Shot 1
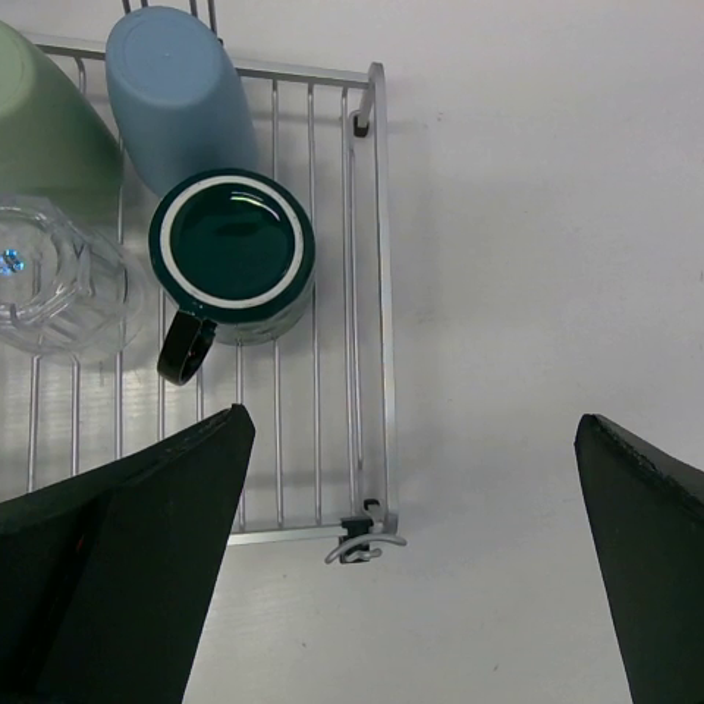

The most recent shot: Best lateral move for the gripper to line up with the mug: left.
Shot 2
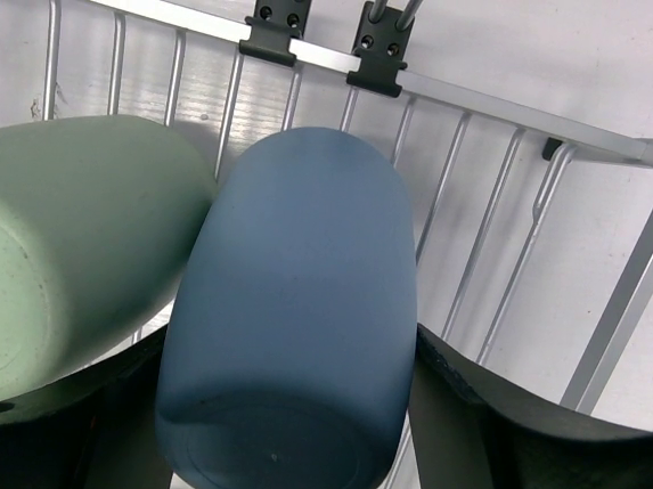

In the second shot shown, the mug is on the left.
